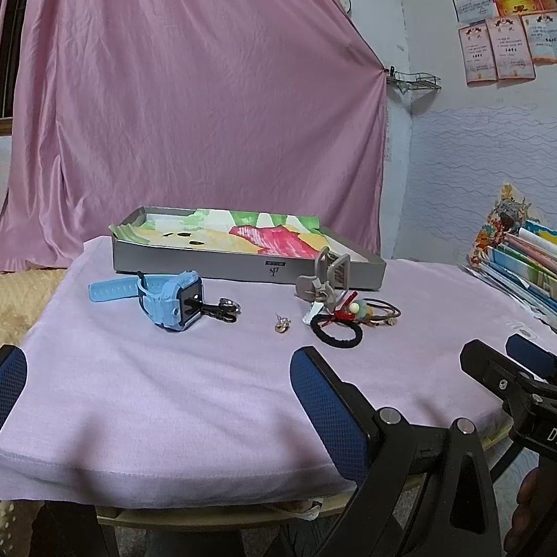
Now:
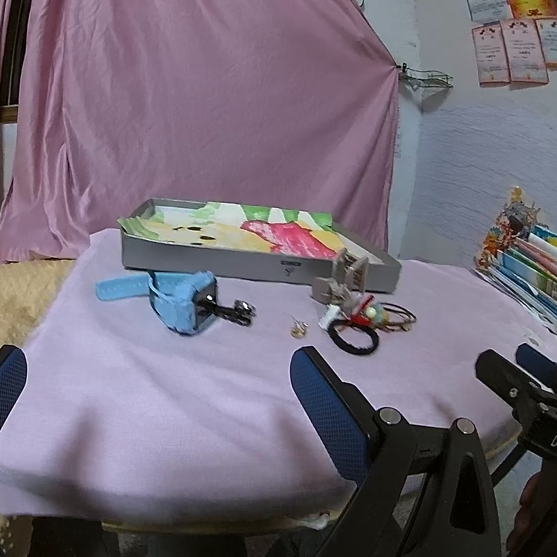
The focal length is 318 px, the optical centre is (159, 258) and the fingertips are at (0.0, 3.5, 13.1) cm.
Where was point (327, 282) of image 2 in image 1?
[310, 279]
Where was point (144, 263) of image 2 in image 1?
[134, 267]
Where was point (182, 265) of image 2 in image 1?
[170, 267]
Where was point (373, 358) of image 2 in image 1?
[357, 351]
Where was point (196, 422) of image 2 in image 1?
[188, 412]
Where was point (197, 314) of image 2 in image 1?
[183, 312]
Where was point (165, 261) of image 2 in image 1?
[154, 264]
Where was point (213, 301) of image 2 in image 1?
[198, 299]
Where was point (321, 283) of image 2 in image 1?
[304, 281]
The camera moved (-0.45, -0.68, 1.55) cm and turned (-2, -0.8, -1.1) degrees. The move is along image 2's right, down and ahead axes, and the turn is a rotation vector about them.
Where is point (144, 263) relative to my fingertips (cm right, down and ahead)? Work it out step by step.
Same point in image 1: (134, 267)
Lens distortion: small
Without the rotation = (134, 267) rotated by (2, 0.8, 1.1) degrees = (138, 255)
Shift in y = 255 - 263 = -8 px, too small to triangulate
Estimated depth ~ 33.9 cm
Right of the camera = (x - centre x) * depth / focal length = (144 - 159) * 33.9 / 318 = -1.6 cm
Down from the camera = (y - centre y) * depth / focal length = (263 - 258) * 33.9 / 318 = 0.5 cm
Offset = (right, down, depth) - fingertips = (-1.6, 0.5, 33.9) - (0.0, 3.5, 13.1) = (-1.6, -3.0, 20.8) cm
Is that point where the fingertips would close? no
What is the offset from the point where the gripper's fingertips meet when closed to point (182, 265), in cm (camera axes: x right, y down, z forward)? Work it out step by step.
Same point in image 1: (170, 267)
Lens distortion: small
Without the rotation = (170, 267) rotated by (2, 0.8, 1.1) degrees = (174, 256)
Shift in y = 256 - 265 = -9 px, too small to triangulate
Estimated depth ~ 33.4 cm
Right of the camera = (x - centre x) * depth / focal length = (182 - 159) * 33.4 / 318 = 2.4 cm
Down from the camera = (y - centre y) * depth / focal length = (265 - 258) * 33.4 / 318 = 0.7 cm
Offset = (right, down, depth) - fingertips = (2.4, 0.7, 33.4) - (0.0, 3.5, 13.1) = (2.4, -2.8, 20.3) cm
Is that point where the fingertips would close? no
